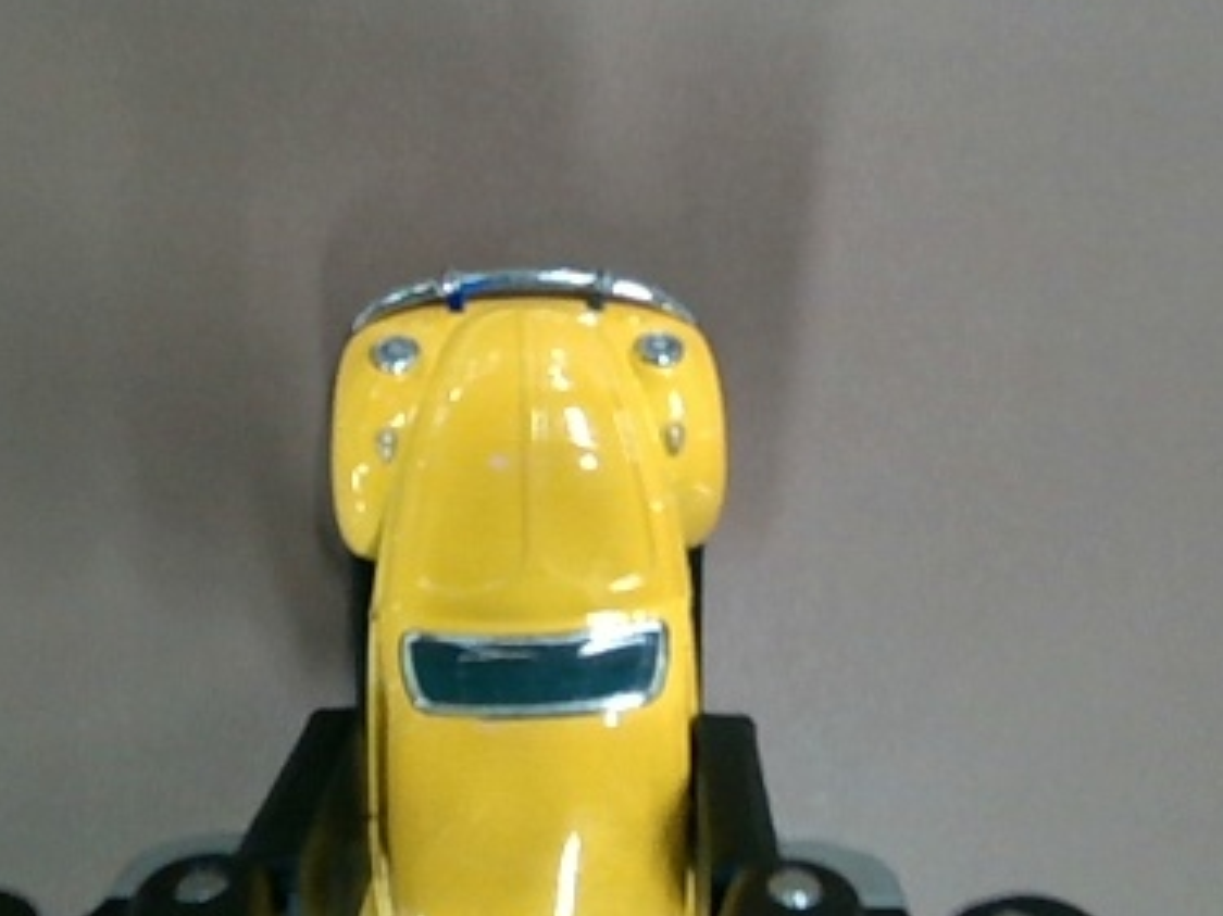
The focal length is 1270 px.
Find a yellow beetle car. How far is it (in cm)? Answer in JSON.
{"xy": [529, 682], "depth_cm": 14.3}
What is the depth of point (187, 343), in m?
0.162
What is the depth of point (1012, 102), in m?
0.167
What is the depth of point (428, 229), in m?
0.162
